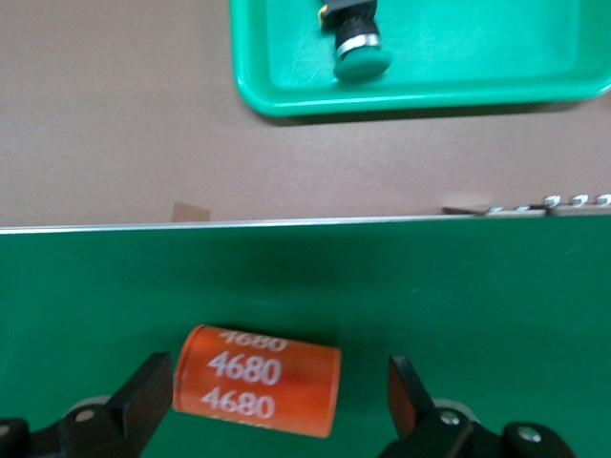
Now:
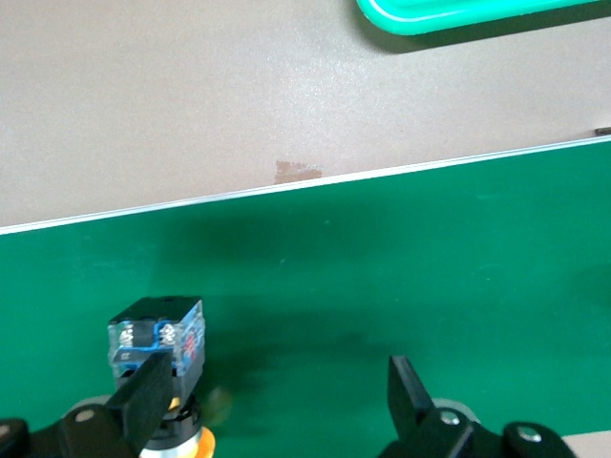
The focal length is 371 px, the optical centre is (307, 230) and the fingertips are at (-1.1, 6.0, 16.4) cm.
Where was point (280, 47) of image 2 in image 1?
[182, 111]
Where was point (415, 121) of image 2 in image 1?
[290, 183]
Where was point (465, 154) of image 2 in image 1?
[332, 215]
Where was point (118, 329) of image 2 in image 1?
out of view
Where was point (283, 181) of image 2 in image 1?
[178, 219]
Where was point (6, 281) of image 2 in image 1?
out of view
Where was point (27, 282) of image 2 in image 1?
out of view
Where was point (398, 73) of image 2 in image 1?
[277, 143]
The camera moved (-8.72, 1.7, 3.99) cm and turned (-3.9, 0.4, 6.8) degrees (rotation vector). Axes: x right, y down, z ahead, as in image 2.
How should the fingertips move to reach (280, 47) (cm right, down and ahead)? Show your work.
In image 1: (182, 111)
Lens distortion: small
With the camera's turn undone = (182, 111) rotated by (3.9, -0.4, -6.8) degrees = (161, 99)
Parallax in x = 161 - 280 = -119 px
Pixels from centre = 161 - 307 = -146 px
Depth = (focal length · move right - pixels from centre · move ahead) / parallax = (371 · (-8.72) - (-146) · 3.99) / (-119) = (-3235.12 - (-582.54)) / (-119) = -2652.58 / (-119) = 22.3 cm
Right of the camera ≈ -1.7 cm
Down from the camera ≈ -11.2 cm
Offset = (right, down, depth) - fingertips = (-1.7, -11.2, 22.3) - (-1.1, 6.0, 16.4) = (-0.6, -17.2, 5.9) cm
Between the fingers? no
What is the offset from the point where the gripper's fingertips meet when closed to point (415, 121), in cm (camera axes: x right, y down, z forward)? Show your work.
In image 1: (290, 183)
Lens distortion: small
With the camera's turn undone = (290, 183) rotated by (3.9, -0.4, -6.8) degrees = (280, 160)
Parallax in x = 280 - 415 = -135 px
Pixels from centre = 280 - 307 = -27 px
Depth = (focal length · move right - pixels from centre · move ahead) / parallax = (371 · (-8.72) - (-27) · 3.99) / (-135) = (-3235.12 - (-107.73)) / (-135) = -3127.39 / (-135) = 23.2 cm
Right of the camera = (x - centre x) · depth / focal length = (415 - 307) · 23.2 / 371 = 6.8 cm
Down from the camera = (y - centre y) · depth / focal length = (121 - 230) · 23.2 / 371 = -6.8 cm
Offset = (right, down, depth) - fingertips = (6.8, -6.8, 23.2) - (-1.1, 6.0, 16.4) = (7.9, -12.8, 6.8) cm
Between the fingers? no
